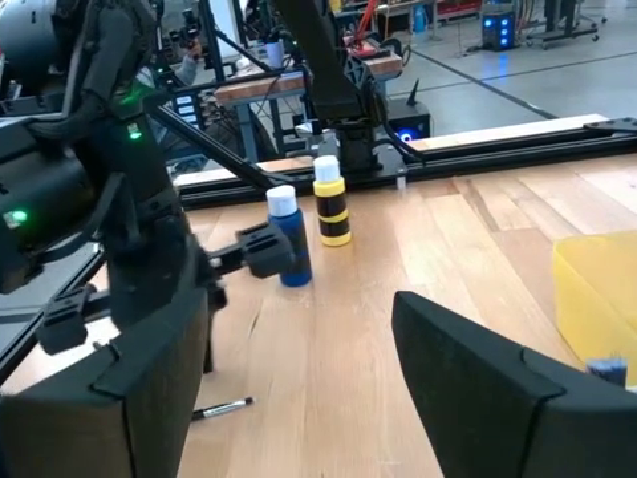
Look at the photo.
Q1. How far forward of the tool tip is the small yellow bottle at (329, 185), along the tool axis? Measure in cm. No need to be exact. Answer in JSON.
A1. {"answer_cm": 36}

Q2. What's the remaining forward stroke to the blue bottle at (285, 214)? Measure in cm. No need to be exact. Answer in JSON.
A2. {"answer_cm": 29}

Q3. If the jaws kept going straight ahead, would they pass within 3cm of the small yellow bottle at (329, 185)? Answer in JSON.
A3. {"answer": false}

